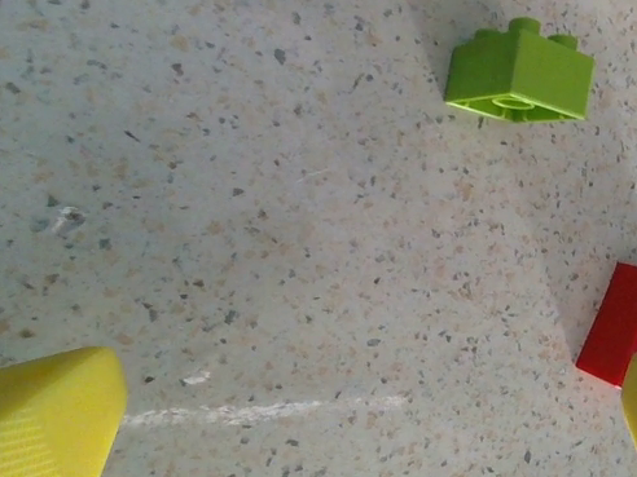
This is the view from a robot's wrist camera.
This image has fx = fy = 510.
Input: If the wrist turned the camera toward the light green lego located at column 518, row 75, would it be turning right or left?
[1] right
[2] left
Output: [1] right
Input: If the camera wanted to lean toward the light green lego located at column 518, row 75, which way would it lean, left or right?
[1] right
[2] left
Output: [1] right
